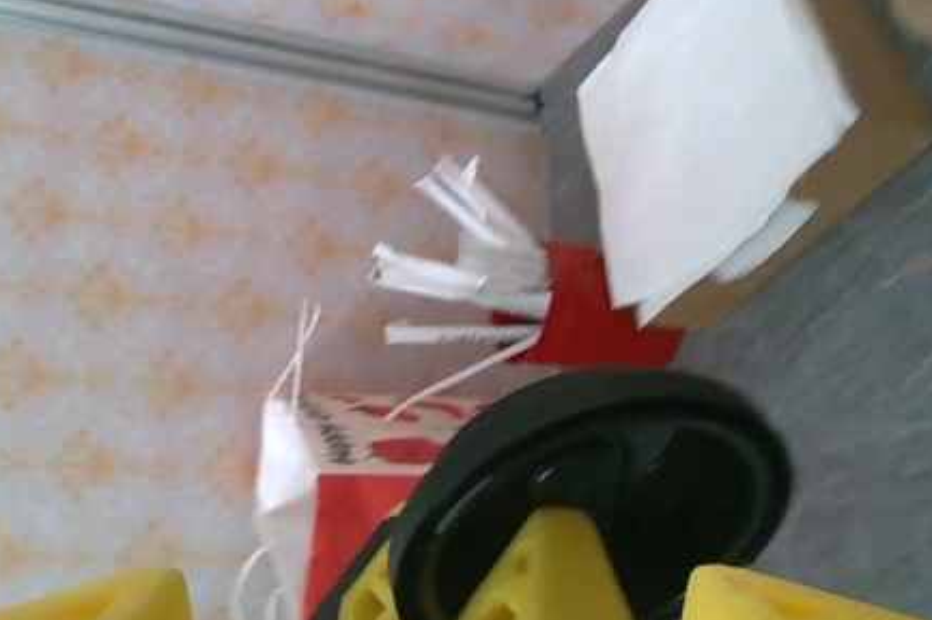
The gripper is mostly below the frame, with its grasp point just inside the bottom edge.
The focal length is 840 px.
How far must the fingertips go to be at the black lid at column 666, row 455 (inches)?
3.7

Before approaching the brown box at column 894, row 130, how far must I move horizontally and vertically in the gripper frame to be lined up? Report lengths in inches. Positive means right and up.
[+9.3, -1.7]

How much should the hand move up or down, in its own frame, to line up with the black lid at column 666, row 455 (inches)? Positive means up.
-1.4

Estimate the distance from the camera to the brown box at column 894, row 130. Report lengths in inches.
16.8

